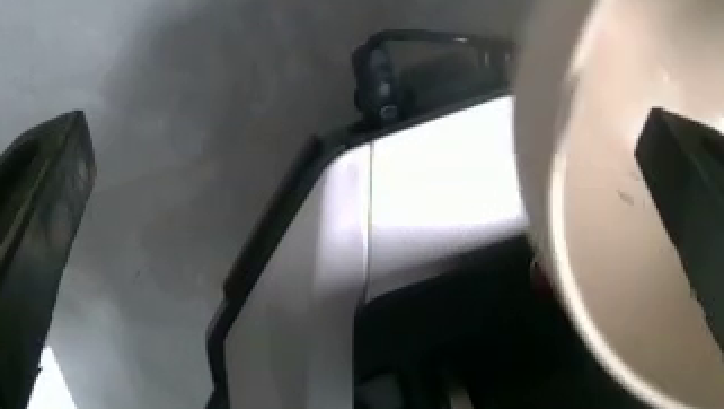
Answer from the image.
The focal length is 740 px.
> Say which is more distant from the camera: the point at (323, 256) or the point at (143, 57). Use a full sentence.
Of the point at (323, 256) and the point at (143, 57), the one farther from the camera is the point at (143, 57).
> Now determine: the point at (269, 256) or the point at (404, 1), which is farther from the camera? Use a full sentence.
Comparing the point at (404, 1) and the point at (269, 256), the more distant object is the point at (404, 1).
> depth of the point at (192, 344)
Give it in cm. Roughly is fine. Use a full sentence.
The distance between the lens and the point at (192, 344) is 72 centimeters.
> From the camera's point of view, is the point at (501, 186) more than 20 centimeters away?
Yes
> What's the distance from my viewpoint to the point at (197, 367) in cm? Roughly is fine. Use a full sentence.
The point at (197, 367) has a depth from the camera of 72 centimeters.
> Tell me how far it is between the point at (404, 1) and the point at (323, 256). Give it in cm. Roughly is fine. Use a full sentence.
The actual distance between the point at (404, 1) and the point at (323, 256) is close to 30 centimeters.
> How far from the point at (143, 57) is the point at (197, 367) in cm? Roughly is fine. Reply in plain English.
Straight-line distance, the point at (197, 367) to the point at (143, 57): 30 centimeters.
